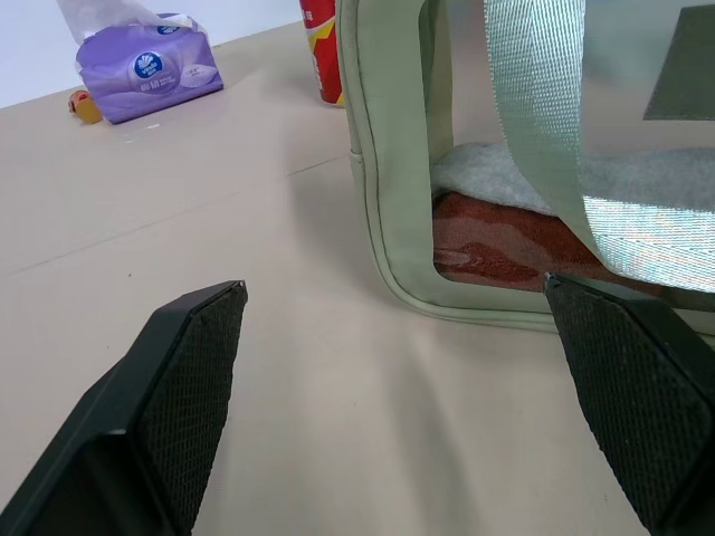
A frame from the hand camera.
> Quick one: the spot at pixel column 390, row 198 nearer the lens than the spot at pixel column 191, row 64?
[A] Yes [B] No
A
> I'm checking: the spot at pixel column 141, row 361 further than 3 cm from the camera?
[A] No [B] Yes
B
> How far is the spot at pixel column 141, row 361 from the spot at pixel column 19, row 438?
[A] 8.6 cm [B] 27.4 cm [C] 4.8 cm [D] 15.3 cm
D
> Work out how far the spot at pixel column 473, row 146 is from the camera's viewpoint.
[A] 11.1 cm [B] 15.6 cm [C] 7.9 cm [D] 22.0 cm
D
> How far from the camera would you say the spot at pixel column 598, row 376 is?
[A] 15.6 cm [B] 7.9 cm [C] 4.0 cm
B
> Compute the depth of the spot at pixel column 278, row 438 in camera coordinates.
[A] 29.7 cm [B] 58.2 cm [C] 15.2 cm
C
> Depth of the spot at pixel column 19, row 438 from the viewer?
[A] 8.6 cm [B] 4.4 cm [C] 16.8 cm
C
